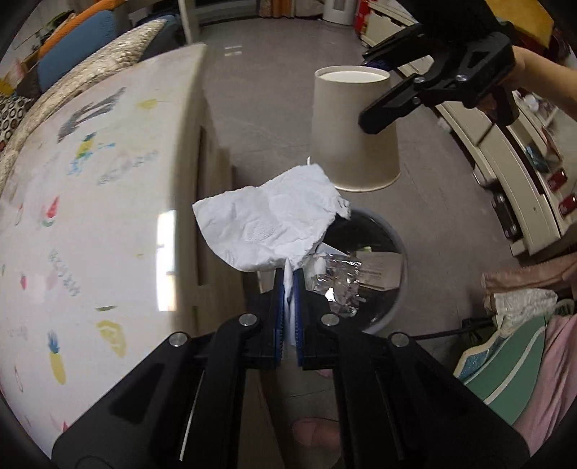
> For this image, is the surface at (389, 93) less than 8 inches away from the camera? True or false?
true
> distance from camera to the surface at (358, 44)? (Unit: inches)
54.5 inches
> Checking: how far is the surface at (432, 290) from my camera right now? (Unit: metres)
0.573 metres
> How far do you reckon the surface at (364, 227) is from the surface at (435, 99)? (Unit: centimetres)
33.0 centimetres
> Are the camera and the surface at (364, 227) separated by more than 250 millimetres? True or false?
true
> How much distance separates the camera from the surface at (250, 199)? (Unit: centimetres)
14.4 centimetres
